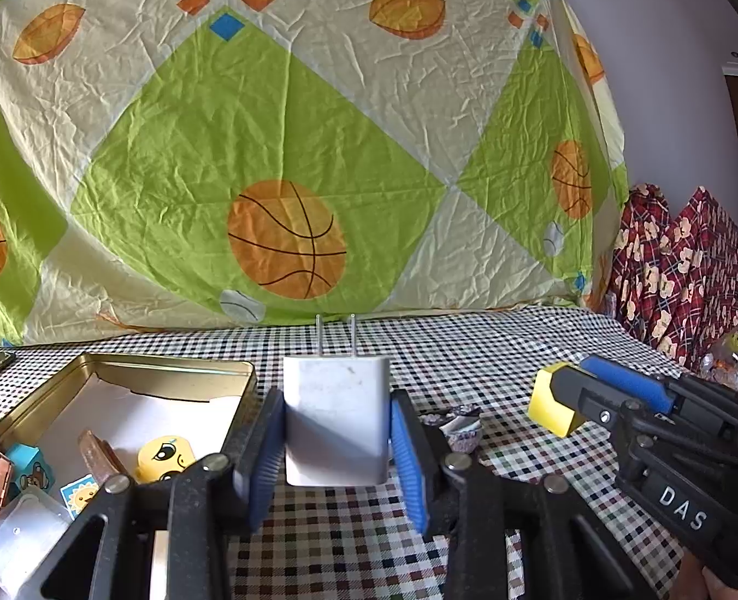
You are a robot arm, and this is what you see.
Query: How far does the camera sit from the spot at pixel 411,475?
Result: approx. 7.8 centimetres
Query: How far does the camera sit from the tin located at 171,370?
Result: approx. 25.8 centimetres
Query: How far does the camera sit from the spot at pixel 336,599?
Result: approx. 11.7 centimetres
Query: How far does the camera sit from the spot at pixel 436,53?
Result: approx. 40.2 centimetres
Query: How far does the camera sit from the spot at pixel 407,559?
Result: approx. 14.7 centimetres
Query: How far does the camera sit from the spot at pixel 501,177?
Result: approx. 49.2 centimetres
